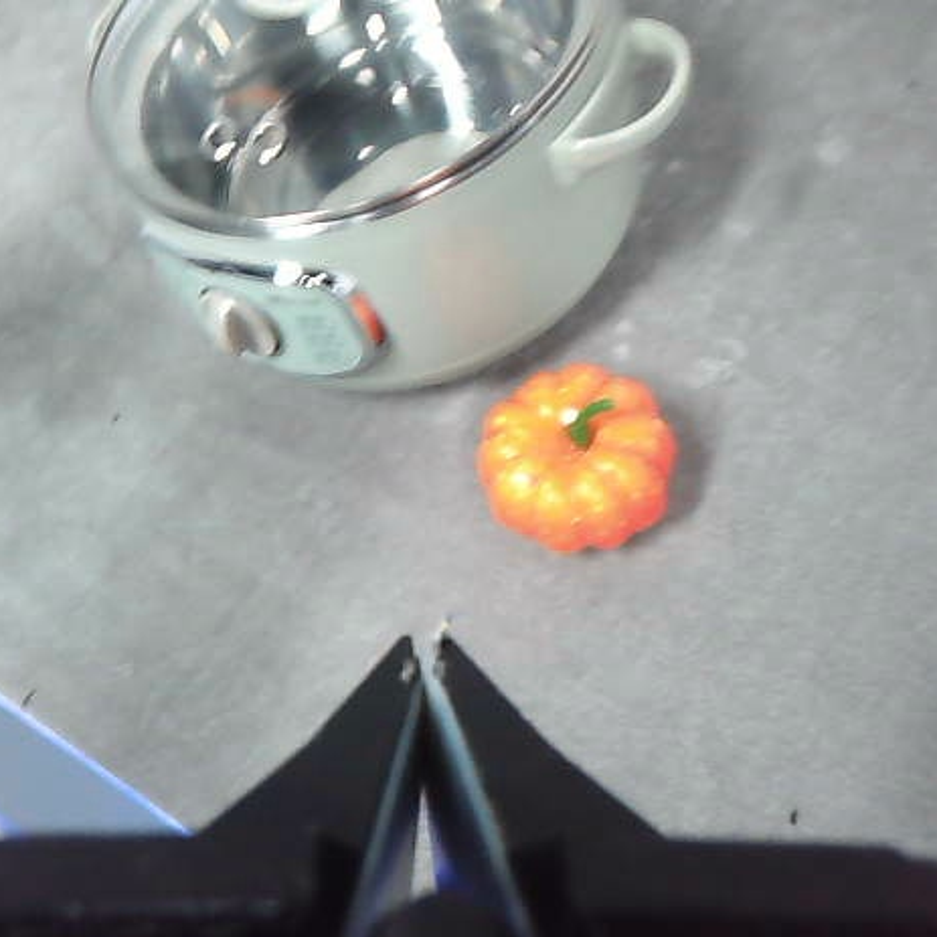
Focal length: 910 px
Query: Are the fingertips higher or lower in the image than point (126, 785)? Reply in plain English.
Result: In the image, the fingertips appear higher than point (126, 785).
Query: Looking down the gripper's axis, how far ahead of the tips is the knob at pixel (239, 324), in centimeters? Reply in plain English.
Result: That'd be 28.1 centimetres.
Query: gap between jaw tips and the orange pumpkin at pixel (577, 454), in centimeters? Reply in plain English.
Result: About 25.0 centimetres straight-line.
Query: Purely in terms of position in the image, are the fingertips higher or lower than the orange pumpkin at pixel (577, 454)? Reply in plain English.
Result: The fingertips are lower in the image.
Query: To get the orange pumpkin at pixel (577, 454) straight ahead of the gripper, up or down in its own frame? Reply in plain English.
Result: Go down.
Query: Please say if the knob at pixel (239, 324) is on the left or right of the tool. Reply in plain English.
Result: Left, judging by the image.
